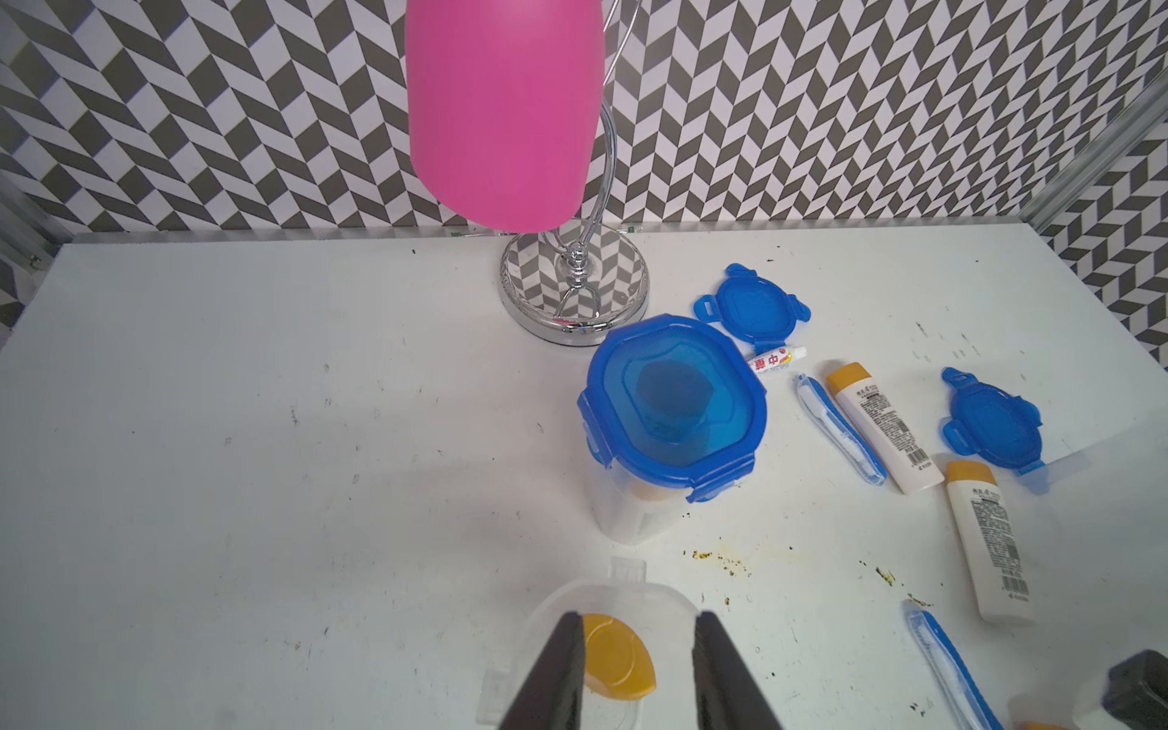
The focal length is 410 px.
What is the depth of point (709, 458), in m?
0.180
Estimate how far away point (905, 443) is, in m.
0.348
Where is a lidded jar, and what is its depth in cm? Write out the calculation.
Pixel: (673, 406)
Edge pixels: (606, 339), (708, 499)
Span in the image = sqrt((708 - 606)**2 + (499 - 339)**2) = 190 px
Real span ~ 8.4 cm
Distance from the camera = focal length * real span / span in the image = 410 * 8.4 / 190 = 18.1 cm
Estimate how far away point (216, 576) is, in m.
0.254
